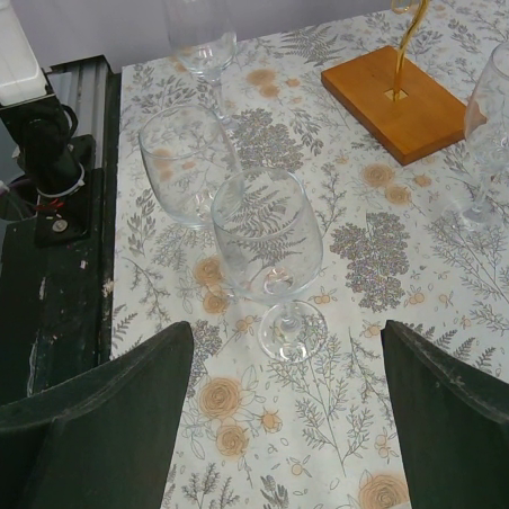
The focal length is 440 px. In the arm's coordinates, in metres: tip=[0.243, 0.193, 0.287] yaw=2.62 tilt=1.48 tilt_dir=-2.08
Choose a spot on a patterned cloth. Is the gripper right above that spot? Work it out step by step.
Patterned cloth: at (286, 451)
Going straight down, the gripper lands at: (318, 480)
Gap right in the image ≈ -0.027 m
Gap up in the image ≈ 0.025 m
Image right, in the arm's axes = (cos(yaw), sin(yaw)) = (cos(2.62), sin(2.62)) = (-0.867, 0.498)
Image up, in the arm's axes = (-sin(yaw), cos(yaw)) = (-0.498, -0.867)
Move = gap right × image right + gap up × image up = -0.027 × (-0.867, 0.498) + 0.025 × (-0.498, -0.867) = (0.011, -0.035) m
Goal = tip + move = (0.243, 0.193) + (0.011, -0.035) = (0.254, 0.158) m
Distance to move = √(0.011² + (-0.035)²) = 0.037 m
Lined up (within 0.02 m)? 0.037 ≥ 0.02, so no
